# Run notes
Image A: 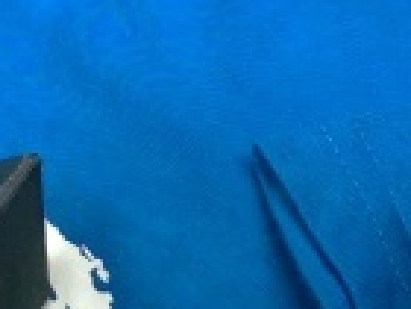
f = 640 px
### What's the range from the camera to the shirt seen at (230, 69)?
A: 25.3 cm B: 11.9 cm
B

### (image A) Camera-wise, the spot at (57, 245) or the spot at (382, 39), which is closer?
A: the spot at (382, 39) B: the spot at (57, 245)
B

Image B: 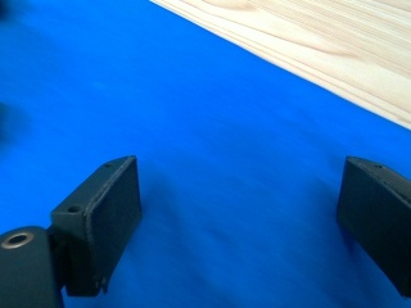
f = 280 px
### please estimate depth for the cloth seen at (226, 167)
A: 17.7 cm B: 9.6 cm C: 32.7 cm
B

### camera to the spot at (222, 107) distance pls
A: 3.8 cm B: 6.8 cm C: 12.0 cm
C

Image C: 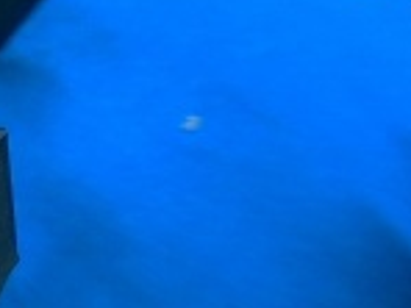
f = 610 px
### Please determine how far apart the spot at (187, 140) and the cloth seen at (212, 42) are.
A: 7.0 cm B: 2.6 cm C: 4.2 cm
B

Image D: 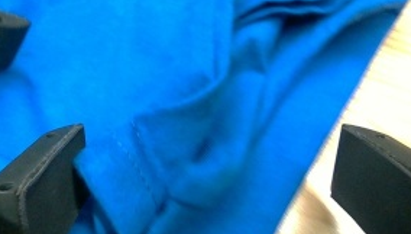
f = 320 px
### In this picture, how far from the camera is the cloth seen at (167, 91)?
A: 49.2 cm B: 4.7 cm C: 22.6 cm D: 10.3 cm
D

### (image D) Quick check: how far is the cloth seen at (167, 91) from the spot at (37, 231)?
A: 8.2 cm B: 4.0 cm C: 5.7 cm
C

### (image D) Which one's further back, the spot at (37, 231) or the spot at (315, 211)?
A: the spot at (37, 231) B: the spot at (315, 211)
B

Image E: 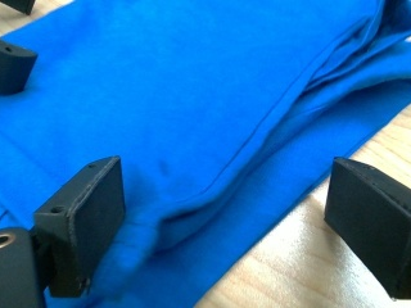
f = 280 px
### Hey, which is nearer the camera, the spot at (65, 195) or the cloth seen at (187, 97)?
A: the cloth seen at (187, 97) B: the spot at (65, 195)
B

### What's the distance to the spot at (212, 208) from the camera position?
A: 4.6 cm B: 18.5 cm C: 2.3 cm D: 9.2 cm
D

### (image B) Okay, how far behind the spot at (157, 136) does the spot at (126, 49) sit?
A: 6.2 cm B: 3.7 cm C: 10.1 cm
B

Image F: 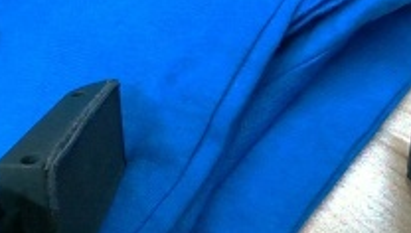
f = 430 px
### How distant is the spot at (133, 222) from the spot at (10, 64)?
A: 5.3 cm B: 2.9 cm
A

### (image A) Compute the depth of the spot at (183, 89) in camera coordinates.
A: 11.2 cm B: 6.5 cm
A

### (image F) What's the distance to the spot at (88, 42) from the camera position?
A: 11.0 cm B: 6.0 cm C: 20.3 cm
A

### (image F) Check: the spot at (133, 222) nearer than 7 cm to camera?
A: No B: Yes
A

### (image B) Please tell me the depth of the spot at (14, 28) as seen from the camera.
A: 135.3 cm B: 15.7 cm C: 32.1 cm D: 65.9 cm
B

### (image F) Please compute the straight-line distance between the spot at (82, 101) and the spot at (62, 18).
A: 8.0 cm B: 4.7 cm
B

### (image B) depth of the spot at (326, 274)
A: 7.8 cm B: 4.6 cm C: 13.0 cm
A

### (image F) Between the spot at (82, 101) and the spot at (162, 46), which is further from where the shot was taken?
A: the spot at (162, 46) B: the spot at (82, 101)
A

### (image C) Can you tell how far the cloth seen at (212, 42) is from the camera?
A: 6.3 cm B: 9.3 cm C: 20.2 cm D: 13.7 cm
D

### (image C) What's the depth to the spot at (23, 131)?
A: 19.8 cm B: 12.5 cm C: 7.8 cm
B

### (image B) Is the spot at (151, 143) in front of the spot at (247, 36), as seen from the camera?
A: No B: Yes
B

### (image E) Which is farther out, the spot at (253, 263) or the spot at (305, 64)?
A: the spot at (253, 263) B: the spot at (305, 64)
B

